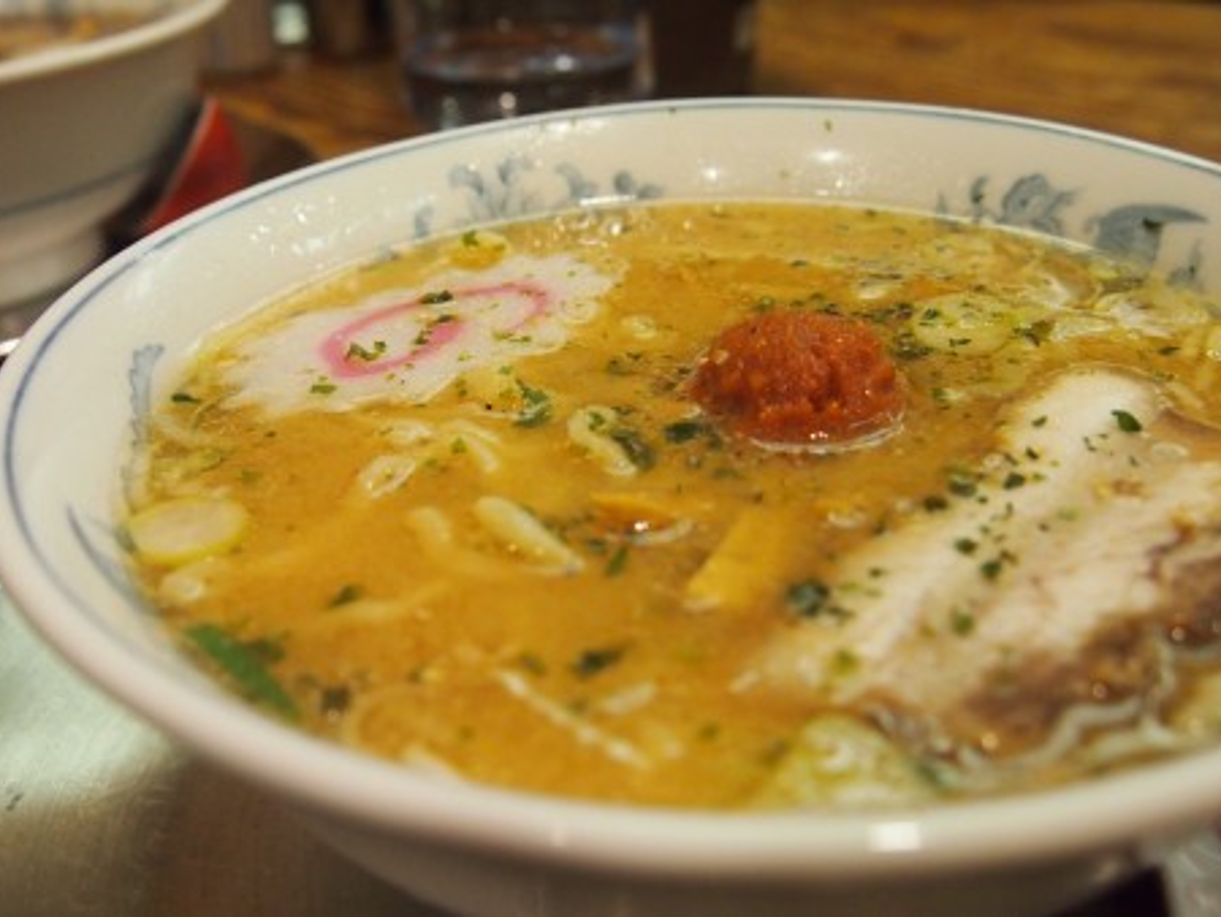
Can you tell how far the red chili paste is from the camera? 11.8 inches.
depth of the chashu pork slice 10.5 inches.
How far into the scene is point (1173, 465), counting from the camera? 11.5 inches.
At what distance from the camera does point (869, 153) appear? 15.5 inches.
Less than 24 inches between the lens and point (1008, 310)? Reply YES or NO. YES.
What distance is point (337, 185) from the camera at? 14.5 inches.
Could you work out the distance between the red chili paste at (799, 381) and the chashu pork slice at (1054, 571)? 2.0 inches.
